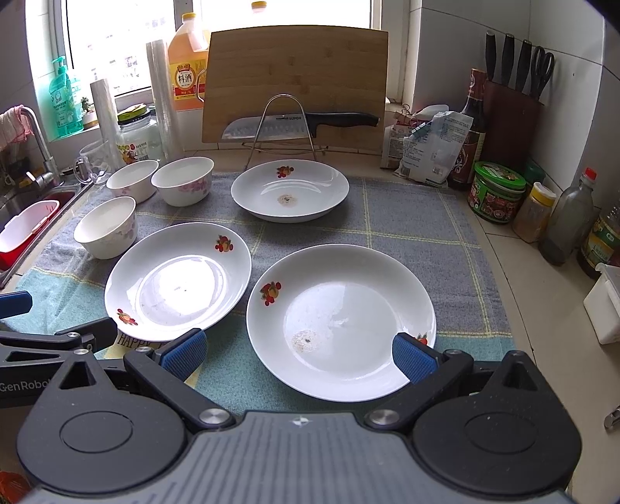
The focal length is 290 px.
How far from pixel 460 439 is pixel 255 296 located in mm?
251

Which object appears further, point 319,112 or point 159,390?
point 319,112

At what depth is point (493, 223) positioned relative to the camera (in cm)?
42.7

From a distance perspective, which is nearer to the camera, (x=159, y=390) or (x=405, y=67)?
(x=159, y=390)

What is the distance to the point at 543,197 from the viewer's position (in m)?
0.339

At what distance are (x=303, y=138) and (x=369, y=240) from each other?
24.8 centimetres

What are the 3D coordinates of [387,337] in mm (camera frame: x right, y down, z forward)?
(86, 74, 273)

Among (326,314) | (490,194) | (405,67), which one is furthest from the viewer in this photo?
(405,67)

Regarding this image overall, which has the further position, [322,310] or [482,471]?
[322,310]

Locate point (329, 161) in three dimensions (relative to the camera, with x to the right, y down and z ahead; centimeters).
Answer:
(5.9, -21.1, 57.2)

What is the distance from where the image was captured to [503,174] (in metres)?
0.403

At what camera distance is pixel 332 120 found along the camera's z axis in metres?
0.468

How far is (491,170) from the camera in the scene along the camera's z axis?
1.346 feet

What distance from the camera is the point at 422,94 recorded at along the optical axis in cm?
48.9

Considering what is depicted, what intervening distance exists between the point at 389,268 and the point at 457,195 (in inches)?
11.81

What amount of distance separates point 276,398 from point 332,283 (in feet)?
0.470

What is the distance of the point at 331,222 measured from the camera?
417 mm

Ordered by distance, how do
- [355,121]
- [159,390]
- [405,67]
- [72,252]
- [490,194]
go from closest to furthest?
[159,390] < [72,252] < [490,194] < [355,121] < [405,67]

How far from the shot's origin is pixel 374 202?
458 millimetres

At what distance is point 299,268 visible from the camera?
32.0 centimetres

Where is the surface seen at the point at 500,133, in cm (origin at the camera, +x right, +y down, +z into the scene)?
(37.6, -24.5, 41.0)

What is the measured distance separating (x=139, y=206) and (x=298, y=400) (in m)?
0.432

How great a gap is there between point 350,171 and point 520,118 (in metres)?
0.367
